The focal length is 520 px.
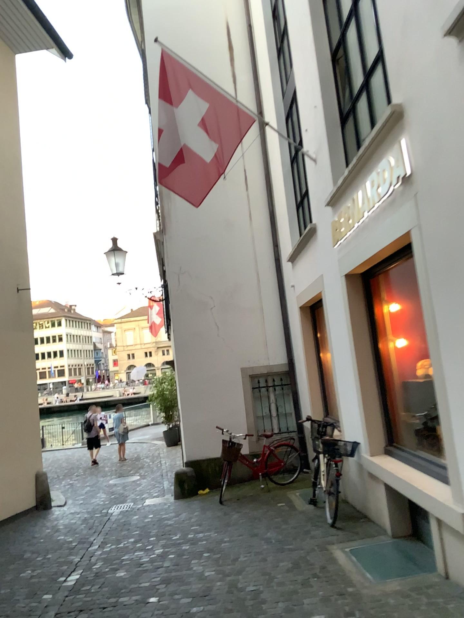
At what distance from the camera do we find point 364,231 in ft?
14.7

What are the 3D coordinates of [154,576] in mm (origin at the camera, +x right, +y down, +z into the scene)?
(-694, 2503, 4688)

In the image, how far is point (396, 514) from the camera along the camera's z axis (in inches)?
181

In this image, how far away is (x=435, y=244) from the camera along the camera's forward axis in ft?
11.0

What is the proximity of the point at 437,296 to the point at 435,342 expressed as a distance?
31 cm

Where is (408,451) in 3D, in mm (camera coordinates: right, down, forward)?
(1548, 1302, 4492)

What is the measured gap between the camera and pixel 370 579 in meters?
3.93

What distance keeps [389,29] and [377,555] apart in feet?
13.6

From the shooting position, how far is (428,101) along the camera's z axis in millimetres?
3156

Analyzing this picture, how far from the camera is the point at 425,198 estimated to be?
3.36m

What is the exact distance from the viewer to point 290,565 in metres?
4.47

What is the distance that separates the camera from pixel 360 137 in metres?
4.93

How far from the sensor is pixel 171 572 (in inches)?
186

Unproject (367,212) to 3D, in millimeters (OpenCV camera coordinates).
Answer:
(1161, -766, 4383)
